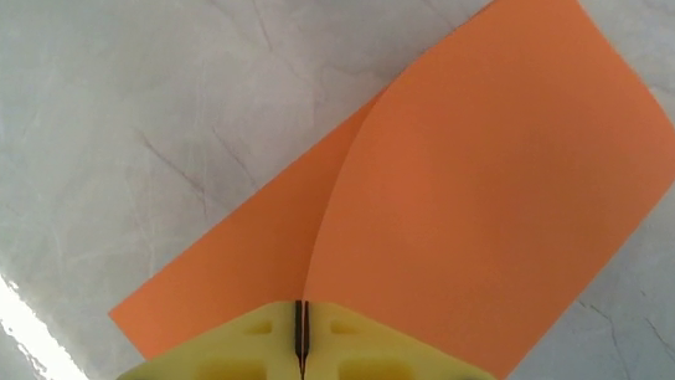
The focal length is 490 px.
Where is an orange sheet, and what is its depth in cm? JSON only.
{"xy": [454, 215], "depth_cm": 16.8}
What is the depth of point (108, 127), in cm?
14.8
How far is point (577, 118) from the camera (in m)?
0.178
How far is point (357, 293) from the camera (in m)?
0.161
